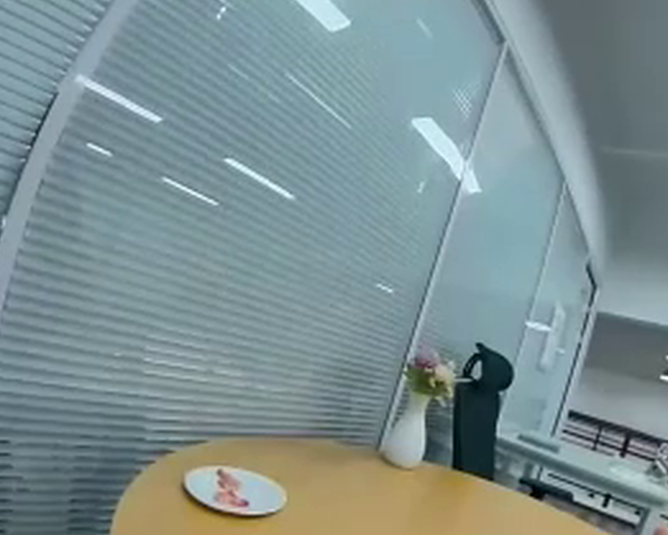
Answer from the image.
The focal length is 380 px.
Question: ok so point (78,211) and point (551,218), which one is further away from the camera in this shot
Answer: Point (551,218).

Question: Point (421,285) vs point (167,52): is the first one nearer the camera?
Answer: No.

Question: Who's closer to the camera, point (433,239) or point (124,39)?
Answer: Point (124,39).

Question: Measure point (551,218) to point (421,285), straight line. (in cm)
Answer: 132 cm.

Question: camera to point (334,408) distance pls
(in cm)
Answer: 103 cm.

Question: how far is point (334,408) from point (78,211) in real life
(in cm)
Answer: 77 cm.

